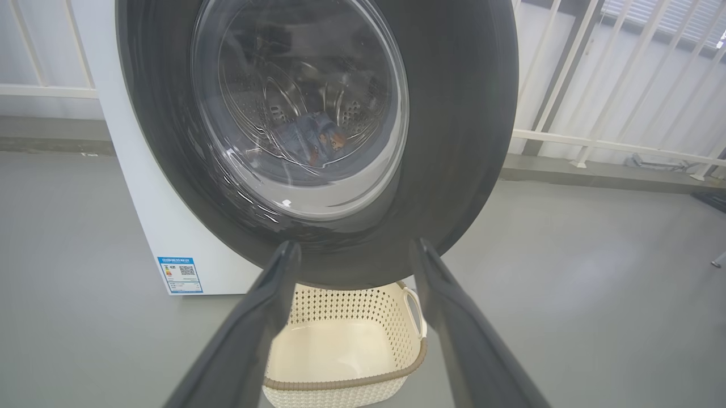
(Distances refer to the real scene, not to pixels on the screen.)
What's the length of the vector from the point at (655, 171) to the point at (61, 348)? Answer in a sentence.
I'd say 2.754 meters.
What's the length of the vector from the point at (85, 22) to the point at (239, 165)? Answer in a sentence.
I'd say 0.254 meters.
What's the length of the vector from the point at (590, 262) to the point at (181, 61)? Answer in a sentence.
I'd say 1.201 meters.
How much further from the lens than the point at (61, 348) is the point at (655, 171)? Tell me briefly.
By about 1.218 meters.
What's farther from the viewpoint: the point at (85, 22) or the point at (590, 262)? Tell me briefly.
Probably the point at (590, 262).
